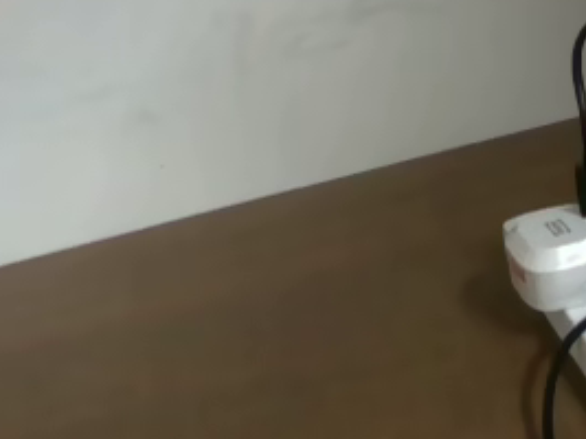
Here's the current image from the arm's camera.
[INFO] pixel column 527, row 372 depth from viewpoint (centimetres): 36
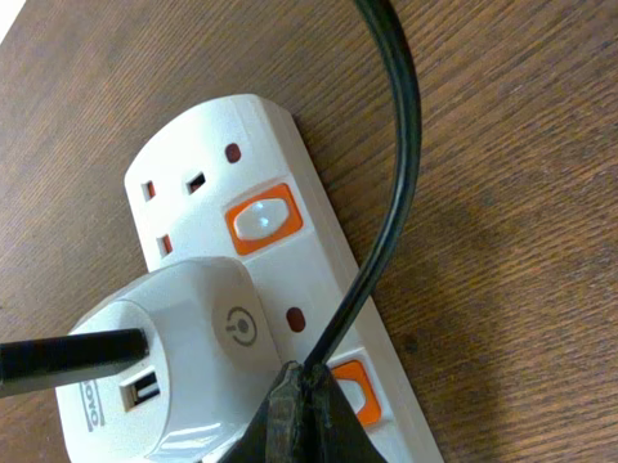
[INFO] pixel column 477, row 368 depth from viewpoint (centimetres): 11
